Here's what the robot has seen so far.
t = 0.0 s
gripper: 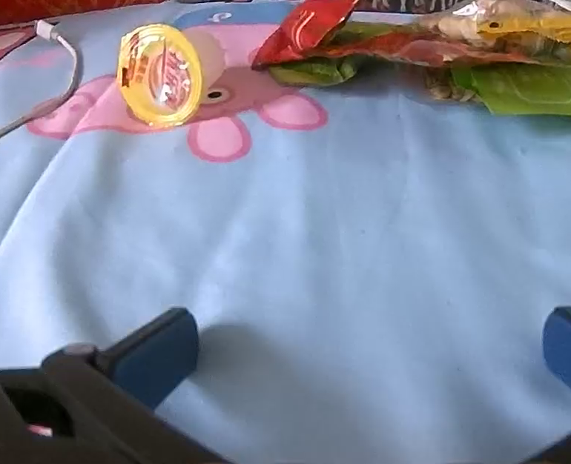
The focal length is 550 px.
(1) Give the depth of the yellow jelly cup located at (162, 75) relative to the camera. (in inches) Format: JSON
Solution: {"estimate_in": 9.4}
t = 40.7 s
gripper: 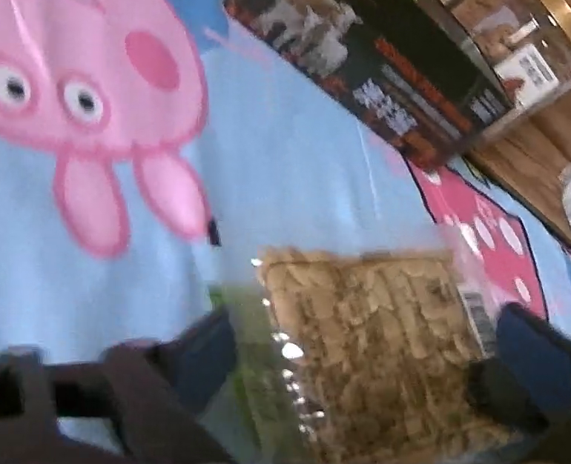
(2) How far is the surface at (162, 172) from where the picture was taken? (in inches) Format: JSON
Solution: {"estimate_in": 7.9}
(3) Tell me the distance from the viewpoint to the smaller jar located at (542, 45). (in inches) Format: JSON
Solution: {"estimate_in": 17.5}
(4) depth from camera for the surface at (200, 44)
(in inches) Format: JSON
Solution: {"estimate_in": 10.5}
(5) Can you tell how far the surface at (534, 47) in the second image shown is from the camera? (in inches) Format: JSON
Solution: {"estimate_in": 17.5}
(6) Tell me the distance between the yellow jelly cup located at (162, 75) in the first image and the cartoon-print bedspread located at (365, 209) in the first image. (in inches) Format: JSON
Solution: {"estimate_in": 4.6}
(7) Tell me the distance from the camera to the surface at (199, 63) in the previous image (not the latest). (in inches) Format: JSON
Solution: {"estimate_in": 9.1}
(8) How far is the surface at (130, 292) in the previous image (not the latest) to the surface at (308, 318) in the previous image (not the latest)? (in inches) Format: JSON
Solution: {"estimate_in": 2.2}
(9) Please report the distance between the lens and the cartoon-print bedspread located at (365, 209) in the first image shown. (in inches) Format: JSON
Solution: {"estimate_in": 7.4}
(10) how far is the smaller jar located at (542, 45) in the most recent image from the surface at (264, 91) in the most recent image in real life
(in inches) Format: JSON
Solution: {"estimate_in": 12.0}
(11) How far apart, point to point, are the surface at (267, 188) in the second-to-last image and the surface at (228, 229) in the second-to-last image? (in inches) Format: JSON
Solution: {"estimate_in": 1.0}
